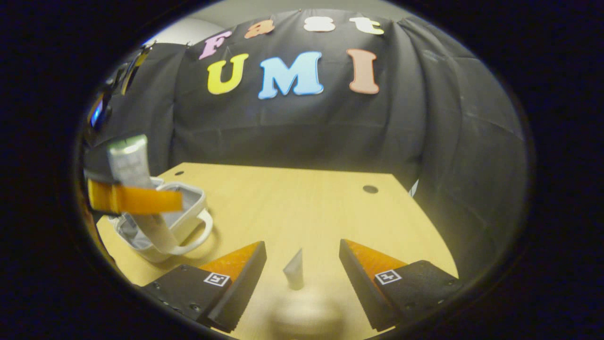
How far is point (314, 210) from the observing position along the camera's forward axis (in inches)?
14.61

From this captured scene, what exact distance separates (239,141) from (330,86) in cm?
53.3

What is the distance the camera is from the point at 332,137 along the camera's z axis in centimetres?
66.6

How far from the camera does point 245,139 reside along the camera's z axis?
71.3cm

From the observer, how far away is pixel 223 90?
59.1 centimetres

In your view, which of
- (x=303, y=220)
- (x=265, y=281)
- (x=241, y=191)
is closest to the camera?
(x=265, y=281)

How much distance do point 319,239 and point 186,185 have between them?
37.0 centimetres

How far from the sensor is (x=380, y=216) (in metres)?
0.333

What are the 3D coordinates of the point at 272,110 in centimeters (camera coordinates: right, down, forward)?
(-12.1, -38.6, 63.3)

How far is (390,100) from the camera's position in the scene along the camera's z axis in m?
0.526

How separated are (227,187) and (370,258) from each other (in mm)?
484

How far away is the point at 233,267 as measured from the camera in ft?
0.285

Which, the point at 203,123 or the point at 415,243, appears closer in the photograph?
the point at 415,243

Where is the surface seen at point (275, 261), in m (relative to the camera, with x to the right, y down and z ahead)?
(-0.041, 0.148, 0.233)

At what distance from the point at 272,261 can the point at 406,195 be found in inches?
17.45

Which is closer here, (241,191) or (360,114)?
(241,191)

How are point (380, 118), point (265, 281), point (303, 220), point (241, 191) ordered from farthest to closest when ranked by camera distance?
point (380, 118) → point (241, 191) → point (303, 220) → point (265, 281)

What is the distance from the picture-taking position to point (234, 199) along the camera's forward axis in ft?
1.358

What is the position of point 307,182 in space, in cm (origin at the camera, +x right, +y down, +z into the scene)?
(2.6, -1.2, 51.2)

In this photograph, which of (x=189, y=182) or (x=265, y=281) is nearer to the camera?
(x=265, y=281)

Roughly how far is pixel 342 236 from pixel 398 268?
0.745 ft

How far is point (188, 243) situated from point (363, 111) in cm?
81.4

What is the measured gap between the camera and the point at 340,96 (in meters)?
0.569
